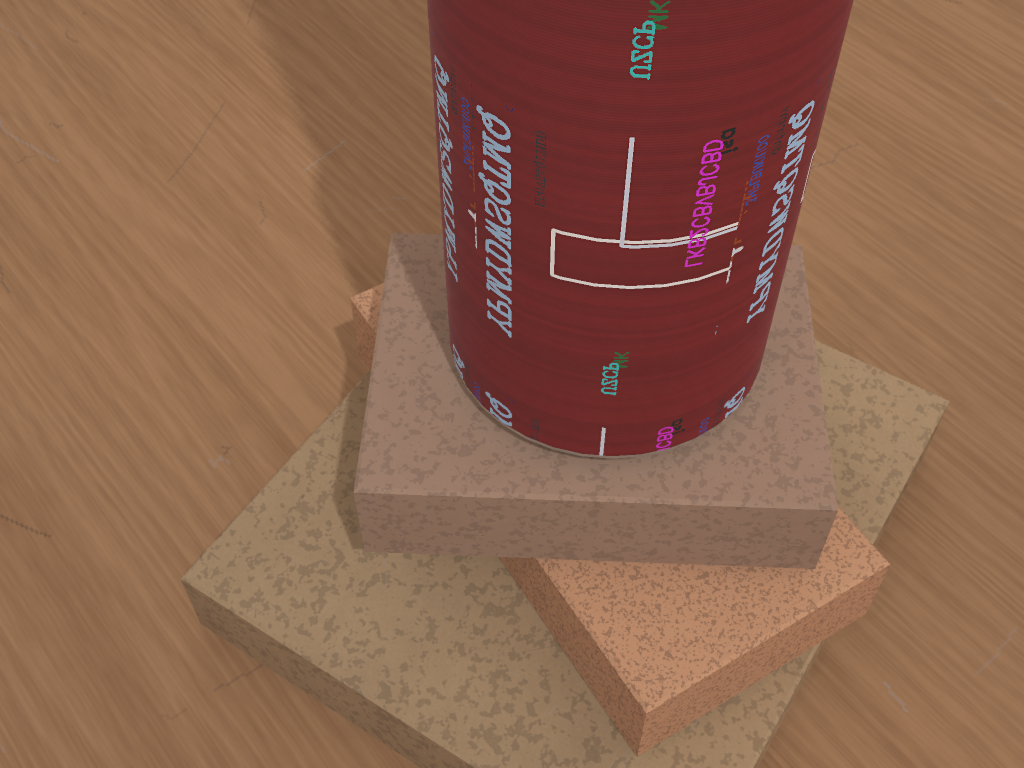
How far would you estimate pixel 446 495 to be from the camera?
0.786ft

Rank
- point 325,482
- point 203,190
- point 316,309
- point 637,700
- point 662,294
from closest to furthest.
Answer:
point 662,294 < point 637,700 < point 325,482 < point 316,309 < point 203,190

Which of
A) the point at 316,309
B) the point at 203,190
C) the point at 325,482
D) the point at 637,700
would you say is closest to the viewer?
the point at 637,700

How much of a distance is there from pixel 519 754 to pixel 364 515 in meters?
0.061

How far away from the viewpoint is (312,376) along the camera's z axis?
350 millimetres

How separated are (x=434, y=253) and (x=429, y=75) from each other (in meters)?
0.174

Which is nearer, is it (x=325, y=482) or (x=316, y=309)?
(x=325, y=482)

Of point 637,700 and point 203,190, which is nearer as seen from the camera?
point 637,700

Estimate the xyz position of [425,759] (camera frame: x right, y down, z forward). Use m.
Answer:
(-0.019, 0.084, 0.273)

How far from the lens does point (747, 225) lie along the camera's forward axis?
0.196 meters

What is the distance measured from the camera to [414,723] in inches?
10.30

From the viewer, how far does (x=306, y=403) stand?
1.130ft

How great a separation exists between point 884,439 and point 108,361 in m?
0.216

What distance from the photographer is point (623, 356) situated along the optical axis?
0.214 metres

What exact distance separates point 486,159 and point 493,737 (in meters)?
0.130

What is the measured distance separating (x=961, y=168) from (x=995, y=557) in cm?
14.7

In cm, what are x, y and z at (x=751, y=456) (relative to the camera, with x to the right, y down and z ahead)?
(4.8, 1.4, 24.4)

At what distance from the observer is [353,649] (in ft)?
0.893

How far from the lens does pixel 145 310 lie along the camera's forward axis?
0.366 metres

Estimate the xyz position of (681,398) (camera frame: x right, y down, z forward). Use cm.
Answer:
(3.1, 0.3, 22.7)

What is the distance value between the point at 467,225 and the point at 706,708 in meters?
0.119

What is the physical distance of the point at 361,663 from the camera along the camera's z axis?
0.886 ft
